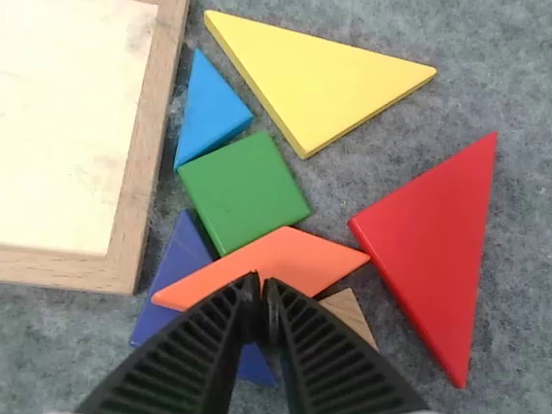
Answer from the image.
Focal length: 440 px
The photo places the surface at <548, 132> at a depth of 17.9 cm.
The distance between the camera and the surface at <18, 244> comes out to 13.7 cm.
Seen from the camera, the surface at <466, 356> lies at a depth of 14.4 cm.
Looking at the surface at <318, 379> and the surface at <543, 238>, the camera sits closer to the surface at <318, 379>.
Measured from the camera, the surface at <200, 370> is 9.2 cm away.
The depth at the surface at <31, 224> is 13.9 cm.
